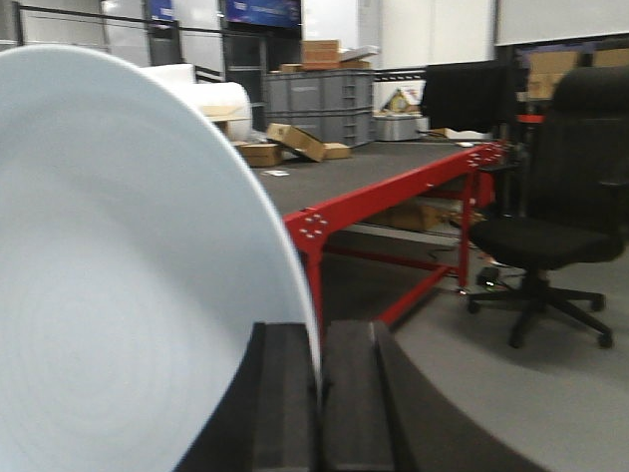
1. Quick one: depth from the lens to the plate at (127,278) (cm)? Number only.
16.9
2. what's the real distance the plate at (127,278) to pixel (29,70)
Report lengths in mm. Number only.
73
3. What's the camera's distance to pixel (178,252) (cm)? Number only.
15.9
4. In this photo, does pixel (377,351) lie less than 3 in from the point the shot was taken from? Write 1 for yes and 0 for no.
0
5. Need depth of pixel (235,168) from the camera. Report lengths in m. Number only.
0.135
